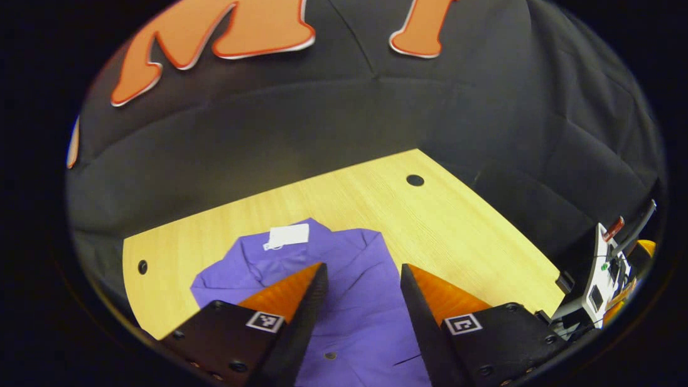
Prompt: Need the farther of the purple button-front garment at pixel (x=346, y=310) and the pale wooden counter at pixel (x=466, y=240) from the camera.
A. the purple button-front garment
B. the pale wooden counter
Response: B. the pale wooden counter

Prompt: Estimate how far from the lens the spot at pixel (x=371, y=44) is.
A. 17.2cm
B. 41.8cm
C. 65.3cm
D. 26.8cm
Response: D. 26.8cm

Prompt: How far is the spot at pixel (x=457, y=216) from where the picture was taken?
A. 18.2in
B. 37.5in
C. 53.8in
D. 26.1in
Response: A. 18.2in

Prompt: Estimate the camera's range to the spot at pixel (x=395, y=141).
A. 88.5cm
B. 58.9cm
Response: B. 58.9cm

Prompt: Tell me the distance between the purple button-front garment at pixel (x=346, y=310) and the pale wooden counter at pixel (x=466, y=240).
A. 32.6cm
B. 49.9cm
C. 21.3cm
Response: A. 32.6cm

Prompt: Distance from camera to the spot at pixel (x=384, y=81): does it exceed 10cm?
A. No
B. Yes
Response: B. Yes

